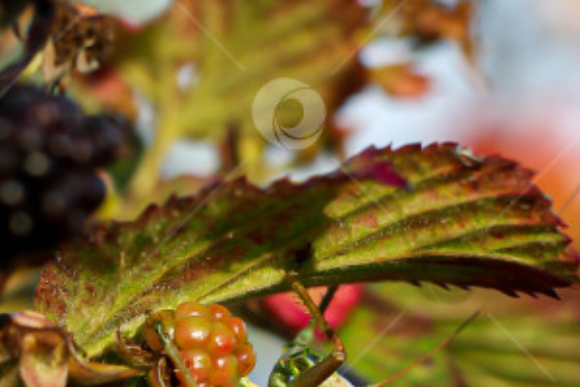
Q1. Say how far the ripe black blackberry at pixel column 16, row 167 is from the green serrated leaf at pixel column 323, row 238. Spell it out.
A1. three centimetres

